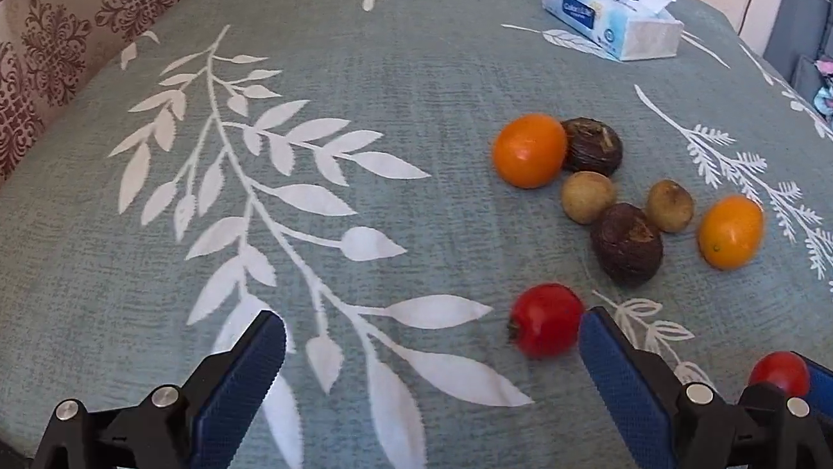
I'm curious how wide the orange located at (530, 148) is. 3.9 cm
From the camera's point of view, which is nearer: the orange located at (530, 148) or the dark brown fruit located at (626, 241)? The dark brown fruit
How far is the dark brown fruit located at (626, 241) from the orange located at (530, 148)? 6.4 cm
